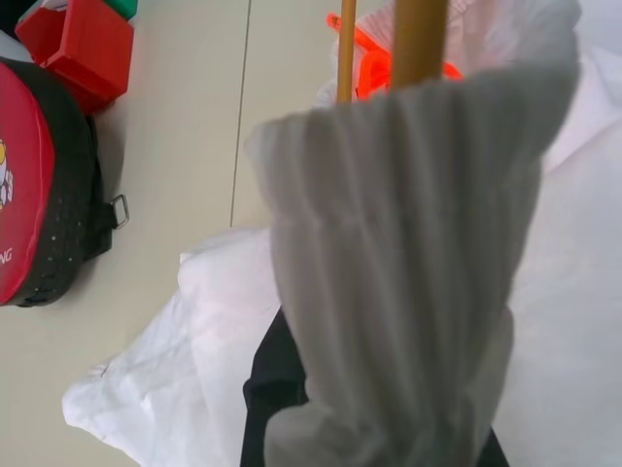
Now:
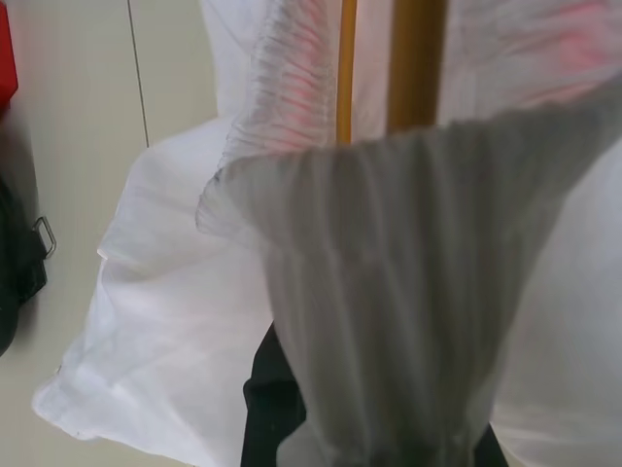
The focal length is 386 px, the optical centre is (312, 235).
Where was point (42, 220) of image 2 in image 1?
[121, 197]
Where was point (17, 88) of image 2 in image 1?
[125, 91]
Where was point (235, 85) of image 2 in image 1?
hidden
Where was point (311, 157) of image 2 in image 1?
moved
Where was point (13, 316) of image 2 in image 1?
[76, 270]
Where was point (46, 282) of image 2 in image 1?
[109, 248]
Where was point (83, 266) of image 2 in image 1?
[151, 239]
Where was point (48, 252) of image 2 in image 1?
[119, 224]
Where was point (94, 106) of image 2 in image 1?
[195, 117]
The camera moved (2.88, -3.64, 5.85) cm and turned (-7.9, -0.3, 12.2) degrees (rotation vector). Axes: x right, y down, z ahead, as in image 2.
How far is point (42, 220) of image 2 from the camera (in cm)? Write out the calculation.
In image 1: (121, 197)
Lens distortion: small
Without the rotation = (121, 197) rotated by (7.9, 0.3, -12.2) degrees = (111, 185)
Disparity in x = 111 - 42 = 69 px
Pixels from centre = 111 - 312 = -201 px
Depth = (focal length * move right - pixels from centre * move ahead) / disparity = (386 * 2.88 - (-201) * 5.85) / 69 = (1111.68 - (-1175.85)) / 69 = 2287.53 / 69 = 33.2 cm
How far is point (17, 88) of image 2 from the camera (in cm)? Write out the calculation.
In image 1: (125, 91)
Lens distortion: small
Without the rotation = (125, 91) rotated by (7.9, 0.3, -12.2) degrees = (84, 74)
Disparity in x = 84 - 17 = 67 px
Pixels from centre = 84 - 312 = -228 px
Depth = (focal length * move right - pixels from centre * move ahead) / disparity = (386 * 2.88 - (-228) * 5.85) / 67 = (1111.68 - (-1333.8)) / 67 = 2445.48 / 67 = 36.5 cm
